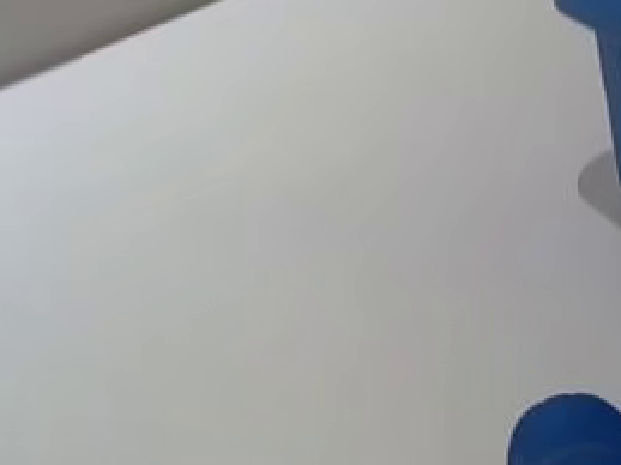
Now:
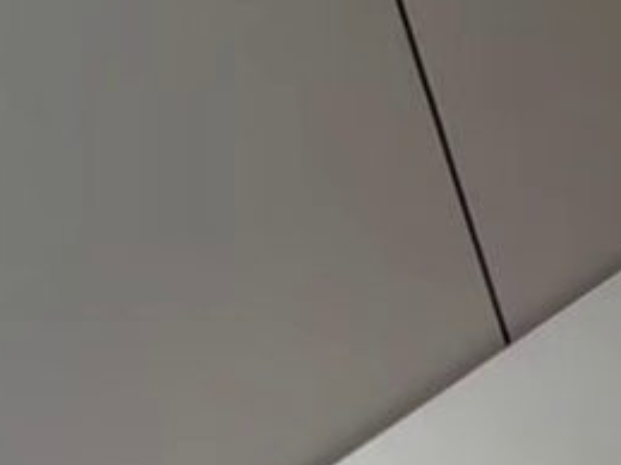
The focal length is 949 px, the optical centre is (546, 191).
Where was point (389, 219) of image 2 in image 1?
out of view
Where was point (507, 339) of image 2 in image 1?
out of view
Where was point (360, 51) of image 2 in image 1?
out of view
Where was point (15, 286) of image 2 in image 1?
out of view
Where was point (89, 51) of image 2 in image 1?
out of view
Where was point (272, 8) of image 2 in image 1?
out of view
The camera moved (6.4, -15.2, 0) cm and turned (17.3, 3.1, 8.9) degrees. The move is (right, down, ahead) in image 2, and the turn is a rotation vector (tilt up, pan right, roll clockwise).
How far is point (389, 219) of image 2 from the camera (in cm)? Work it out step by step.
In image 1: out of view, so can't triangulate
Estimated depth ~ 51.3 cm
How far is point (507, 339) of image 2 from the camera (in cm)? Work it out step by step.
In image 1: out of view, so can't triangulate
Estimated depth ~ 58.0 cm
